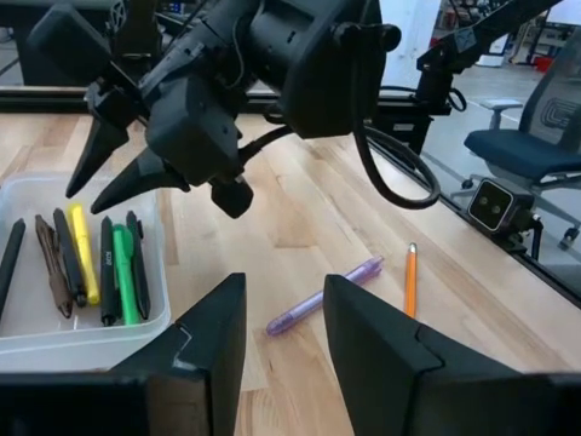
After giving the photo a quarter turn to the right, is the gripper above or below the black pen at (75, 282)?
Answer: below
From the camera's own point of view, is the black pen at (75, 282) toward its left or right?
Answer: left
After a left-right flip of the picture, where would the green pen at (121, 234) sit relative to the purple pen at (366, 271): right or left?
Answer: right
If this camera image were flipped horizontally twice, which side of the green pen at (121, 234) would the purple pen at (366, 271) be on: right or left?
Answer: right
